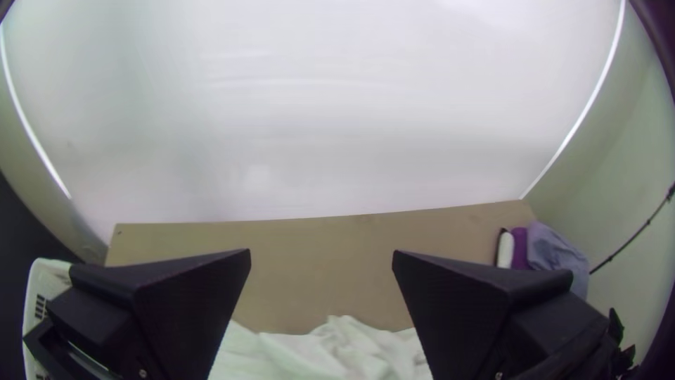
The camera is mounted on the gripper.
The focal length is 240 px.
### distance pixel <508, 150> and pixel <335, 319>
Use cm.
70.8 centimetres.

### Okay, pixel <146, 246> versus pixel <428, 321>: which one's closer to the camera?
Pixel <428, 321>.

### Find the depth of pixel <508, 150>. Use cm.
59.4 centimetres.

